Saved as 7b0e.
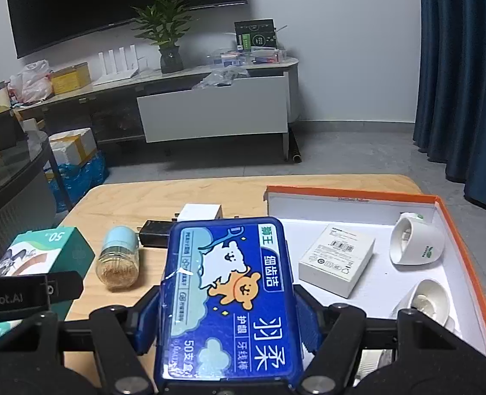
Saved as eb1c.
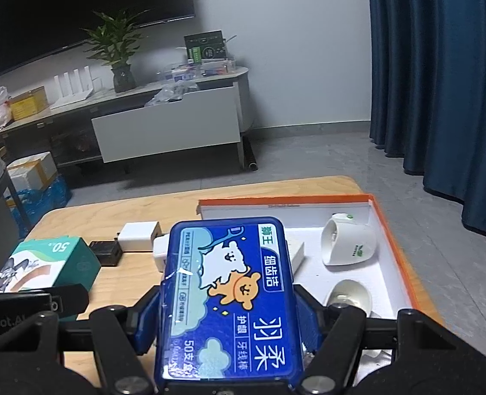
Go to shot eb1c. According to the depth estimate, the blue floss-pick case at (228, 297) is 11.5cm from the camera.
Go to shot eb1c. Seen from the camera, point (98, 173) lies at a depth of 159.8cm.
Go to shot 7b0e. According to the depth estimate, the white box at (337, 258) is 30.2cm from the camera.
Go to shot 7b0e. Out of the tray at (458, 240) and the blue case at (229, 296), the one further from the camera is the tray.
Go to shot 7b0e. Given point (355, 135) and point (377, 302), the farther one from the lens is point (355, 135).
